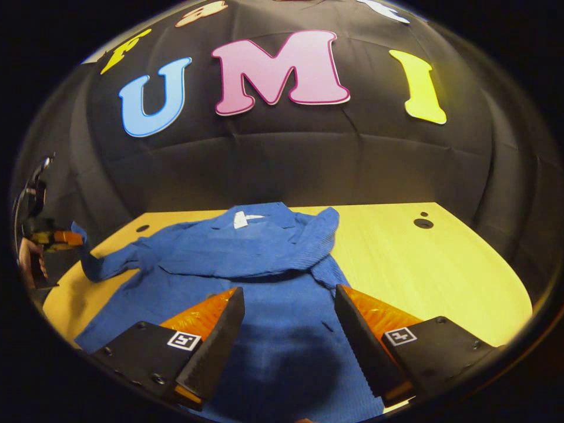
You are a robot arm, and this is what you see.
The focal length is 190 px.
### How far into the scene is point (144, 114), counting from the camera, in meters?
0.414 meters

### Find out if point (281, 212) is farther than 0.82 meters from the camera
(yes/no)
no

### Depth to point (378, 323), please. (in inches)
3.1 inches

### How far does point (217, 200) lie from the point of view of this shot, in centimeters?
58.5 centimeters

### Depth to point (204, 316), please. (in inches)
3.6 inches

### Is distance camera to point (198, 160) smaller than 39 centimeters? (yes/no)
no

